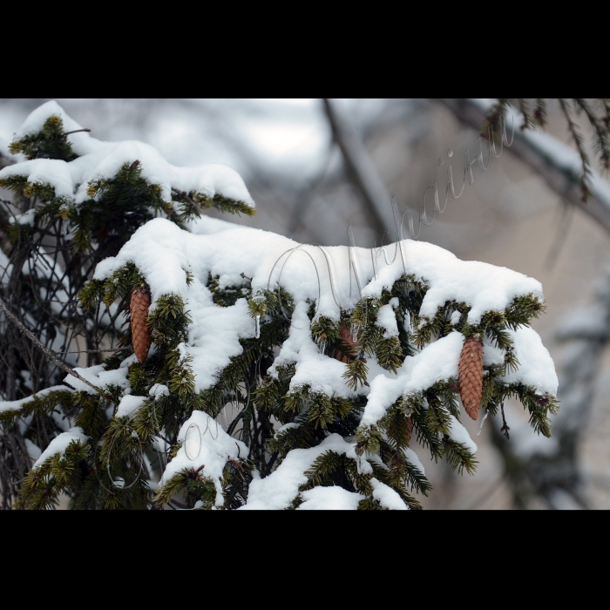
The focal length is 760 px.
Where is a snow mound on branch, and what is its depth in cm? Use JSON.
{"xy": [303, 286], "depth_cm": 117.4}
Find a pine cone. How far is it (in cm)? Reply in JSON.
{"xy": [471, 376], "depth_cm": 99.6}
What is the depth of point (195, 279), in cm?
121.7
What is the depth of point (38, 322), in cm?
141.2
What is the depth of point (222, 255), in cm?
125.3
